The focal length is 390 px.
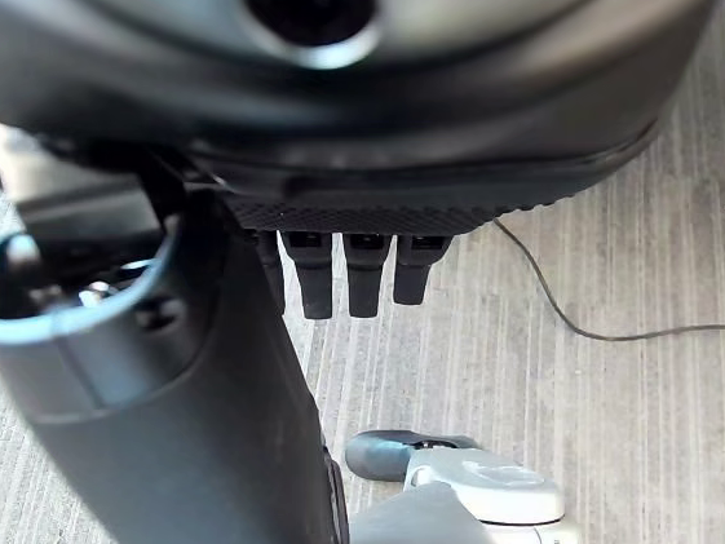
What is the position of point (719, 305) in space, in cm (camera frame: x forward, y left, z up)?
(61.4, -56.7, -5.4)

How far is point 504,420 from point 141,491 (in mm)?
612

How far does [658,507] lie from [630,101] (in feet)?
2.391

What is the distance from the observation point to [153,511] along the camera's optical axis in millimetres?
58

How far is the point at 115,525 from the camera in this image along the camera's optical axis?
0.059 m

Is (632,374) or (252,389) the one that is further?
(632,374)

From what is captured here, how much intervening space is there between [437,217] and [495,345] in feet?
1.860

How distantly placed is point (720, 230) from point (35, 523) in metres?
1.138

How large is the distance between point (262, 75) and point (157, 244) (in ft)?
0.090

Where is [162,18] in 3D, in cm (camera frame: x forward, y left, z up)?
(4.0, 2.0, 2.6)

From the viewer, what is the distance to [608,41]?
4.4cm

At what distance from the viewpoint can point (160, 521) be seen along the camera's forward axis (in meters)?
0.060

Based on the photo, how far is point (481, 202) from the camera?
0.227 feet

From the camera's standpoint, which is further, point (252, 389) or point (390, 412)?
point (390, 412)

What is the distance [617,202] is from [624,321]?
0.655 ft

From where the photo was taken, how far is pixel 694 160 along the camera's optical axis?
2.193 feet

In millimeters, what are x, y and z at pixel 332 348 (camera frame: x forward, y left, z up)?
(615, 47, -121)

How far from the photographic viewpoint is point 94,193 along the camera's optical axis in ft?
0.166

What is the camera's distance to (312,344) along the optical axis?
0.617m

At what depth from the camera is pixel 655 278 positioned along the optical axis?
0.624 metres

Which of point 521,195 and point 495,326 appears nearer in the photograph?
point 521,195
